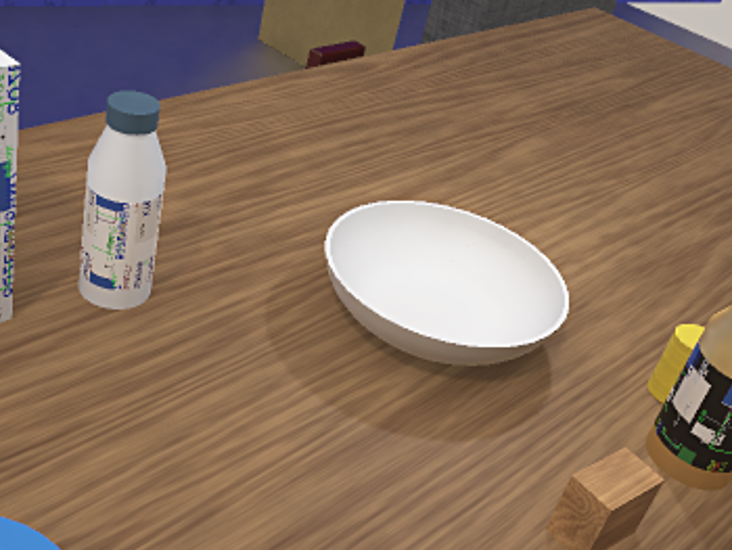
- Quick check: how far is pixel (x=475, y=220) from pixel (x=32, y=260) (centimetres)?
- I'd say 31.1 cm.
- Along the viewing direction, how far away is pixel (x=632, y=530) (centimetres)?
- Estimated at 54.9 cm.
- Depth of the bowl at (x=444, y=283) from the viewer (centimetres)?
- Close to 70.8 cm.
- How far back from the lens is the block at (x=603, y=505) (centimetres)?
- The depth is 50.6 cm.
